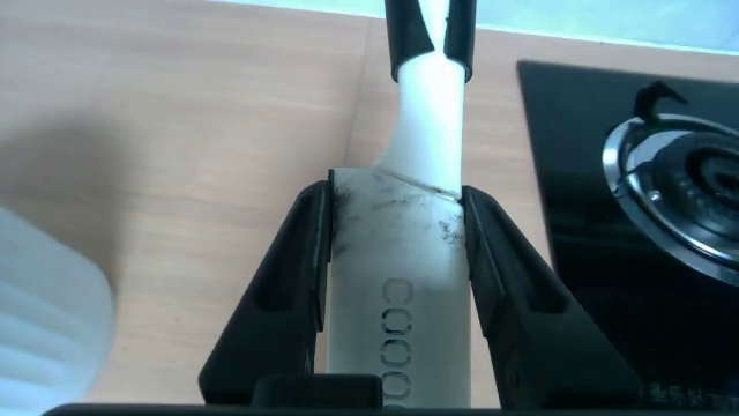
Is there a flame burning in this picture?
No, there's no flame to be seen.

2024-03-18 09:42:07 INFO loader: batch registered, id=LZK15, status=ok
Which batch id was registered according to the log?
LZK15

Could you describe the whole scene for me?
Two dark gripper jaws hold a whitish object with dark smudges and raised lettering in the middle of the view. Behind it is a light, wood-look surface, with a rounded white object at the left and a black stove with a round burner at the right. A strip of pale blue-green runs along the top.

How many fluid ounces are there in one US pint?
There are 16 US fluid ounces in one US pint.

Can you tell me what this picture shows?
A black gripper is holding a pale, smudged object, which looks like a utensil handle, above a light wood-look surface next to a black gas stove.

From this vantage point, how far off is the utensil near <430, 104> in inches? No need to be exact. Return JSON.
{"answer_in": 5}

In this image, which is closer: the spot at <68, 392> or the spot at <642, 113>? Return JSON.
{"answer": "spot at <68, 392>"}

